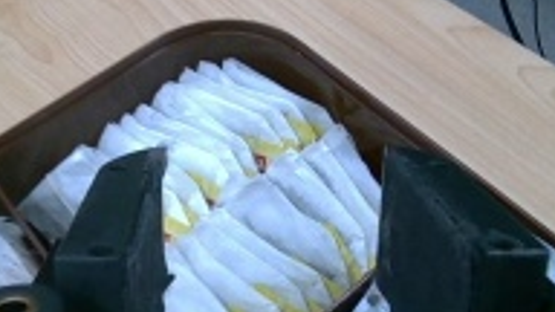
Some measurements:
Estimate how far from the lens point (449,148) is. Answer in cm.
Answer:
30.4 cm
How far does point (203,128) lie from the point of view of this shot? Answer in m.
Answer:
0.262 m
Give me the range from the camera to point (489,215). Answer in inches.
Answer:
3.2 in
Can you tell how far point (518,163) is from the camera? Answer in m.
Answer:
0.300 m
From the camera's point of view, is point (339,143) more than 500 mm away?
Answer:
no
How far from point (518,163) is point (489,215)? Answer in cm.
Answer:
23.6 cm
